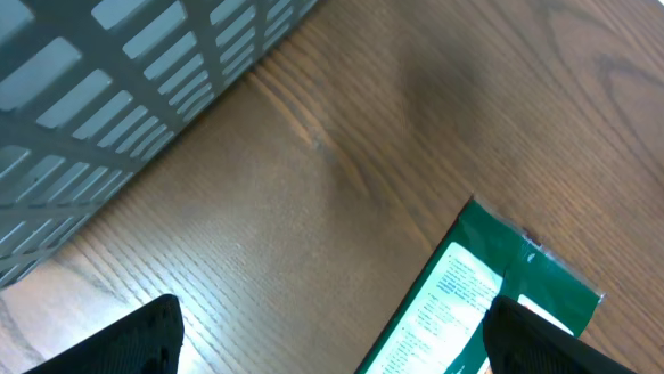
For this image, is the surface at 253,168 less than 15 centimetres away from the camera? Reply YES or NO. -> NO
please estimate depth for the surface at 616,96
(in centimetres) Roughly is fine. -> approx. 35 centimetres
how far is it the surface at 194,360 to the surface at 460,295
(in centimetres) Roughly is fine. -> approx. 21 centimetres
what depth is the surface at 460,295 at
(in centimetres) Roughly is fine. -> approx. 29 centimetres
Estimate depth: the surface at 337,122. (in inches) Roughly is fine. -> approx. 12 inches
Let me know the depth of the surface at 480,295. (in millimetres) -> approx. 295 millimetres
